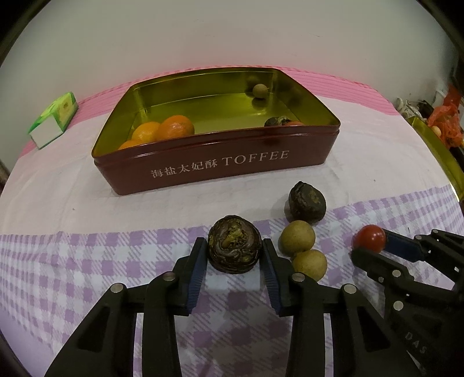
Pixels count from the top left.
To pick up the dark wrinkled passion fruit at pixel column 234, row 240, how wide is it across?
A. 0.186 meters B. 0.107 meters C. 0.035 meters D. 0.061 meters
C
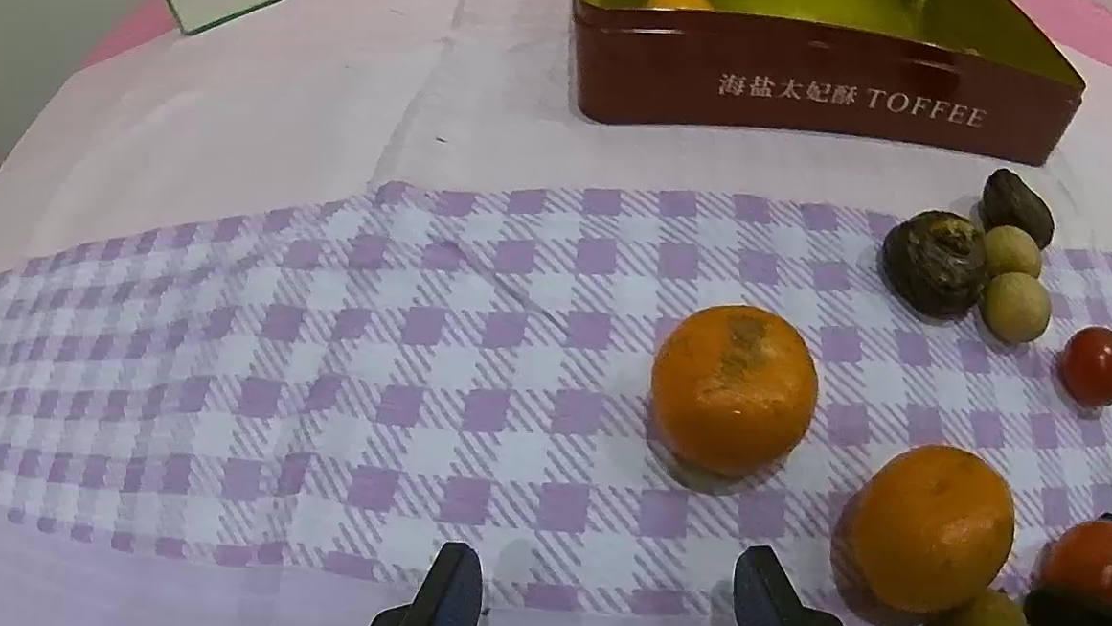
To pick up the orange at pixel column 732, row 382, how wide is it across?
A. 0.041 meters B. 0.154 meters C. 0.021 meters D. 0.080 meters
A
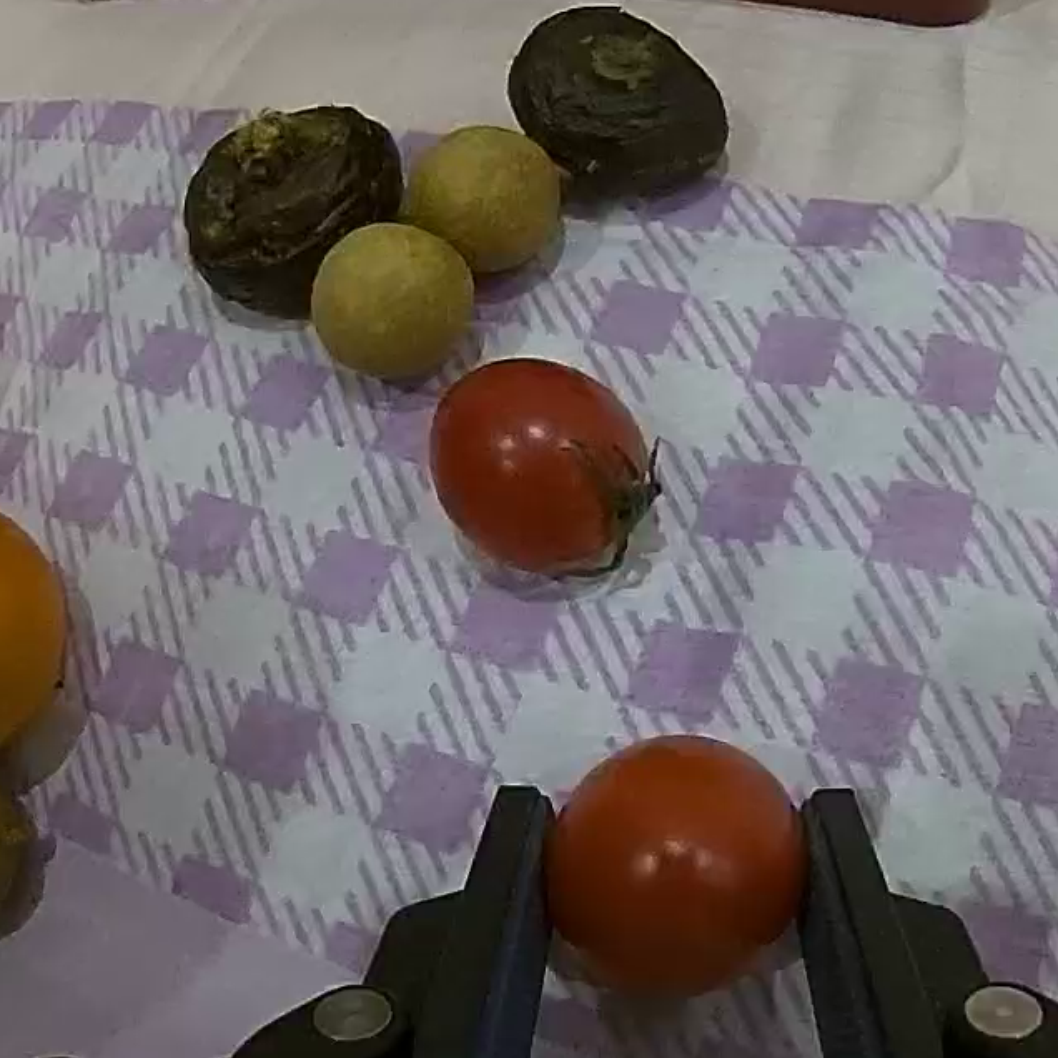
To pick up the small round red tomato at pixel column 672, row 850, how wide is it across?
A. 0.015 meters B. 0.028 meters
B
